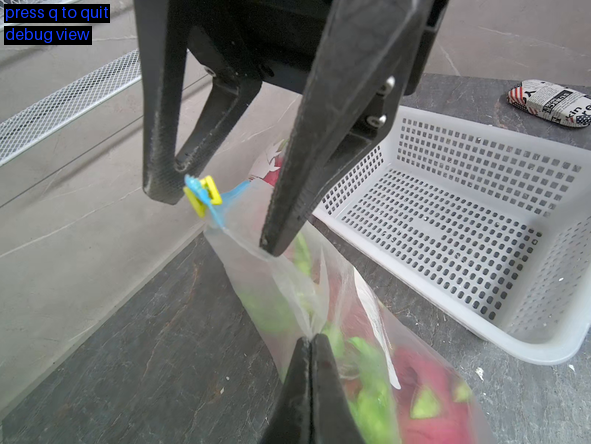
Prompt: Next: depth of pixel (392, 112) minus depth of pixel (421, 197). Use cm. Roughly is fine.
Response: approximately -33 cm

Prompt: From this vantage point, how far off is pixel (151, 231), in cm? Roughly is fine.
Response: approximately 52 cm

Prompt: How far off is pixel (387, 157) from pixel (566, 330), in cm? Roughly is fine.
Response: approximately 37 cm

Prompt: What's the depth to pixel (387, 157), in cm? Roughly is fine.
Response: approximately 49 cm

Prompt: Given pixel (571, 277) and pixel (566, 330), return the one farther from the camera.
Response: pixel (571, 277)

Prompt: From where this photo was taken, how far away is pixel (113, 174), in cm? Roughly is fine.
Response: approximately 44 cm

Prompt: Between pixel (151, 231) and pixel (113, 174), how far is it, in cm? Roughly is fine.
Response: approximately 12 cm

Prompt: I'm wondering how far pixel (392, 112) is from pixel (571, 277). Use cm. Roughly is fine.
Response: approximately 28 cm

